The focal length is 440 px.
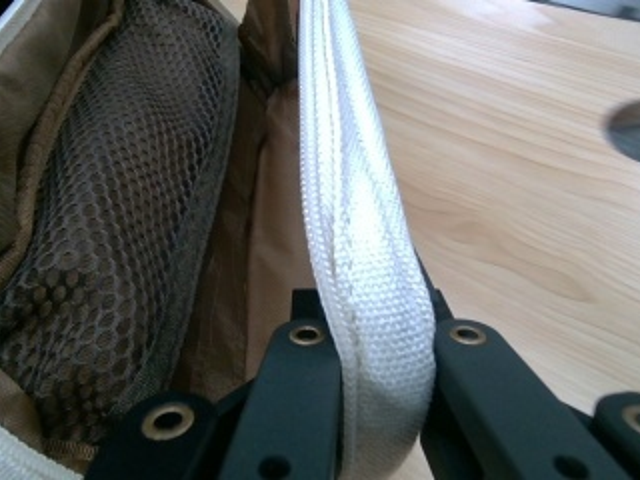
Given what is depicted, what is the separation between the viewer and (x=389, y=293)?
75 millimetres

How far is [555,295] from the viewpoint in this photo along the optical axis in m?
0.179

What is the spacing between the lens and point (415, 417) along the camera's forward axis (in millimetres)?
72

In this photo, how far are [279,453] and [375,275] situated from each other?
35 millimetres

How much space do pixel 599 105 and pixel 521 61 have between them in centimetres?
5.7

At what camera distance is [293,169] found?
0.247 m

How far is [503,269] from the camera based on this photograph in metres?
0.190

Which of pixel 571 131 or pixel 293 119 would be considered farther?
pixel 293 119

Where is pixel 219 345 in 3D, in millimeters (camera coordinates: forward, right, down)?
(188, -44, 46)

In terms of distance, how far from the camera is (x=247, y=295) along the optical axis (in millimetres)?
206

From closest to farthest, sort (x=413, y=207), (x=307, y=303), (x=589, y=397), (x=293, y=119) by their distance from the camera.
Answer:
(x=307, y=303) → (x=589, y=397) → (x=413, y=207) → (x=293, y=119)

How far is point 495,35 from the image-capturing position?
28.5 cm

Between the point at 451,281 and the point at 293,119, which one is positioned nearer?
the point at 451,281

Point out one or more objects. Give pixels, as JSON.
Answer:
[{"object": "brown mesh pocket", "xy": [103, 201]}]

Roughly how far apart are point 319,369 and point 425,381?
0.062ft

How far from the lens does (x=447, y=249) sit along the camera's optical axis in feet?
0.662

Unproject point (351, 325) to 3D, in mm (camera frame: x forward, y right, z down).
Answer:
(72, 5, 14)

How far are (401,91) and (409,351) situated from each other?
233 millimetres
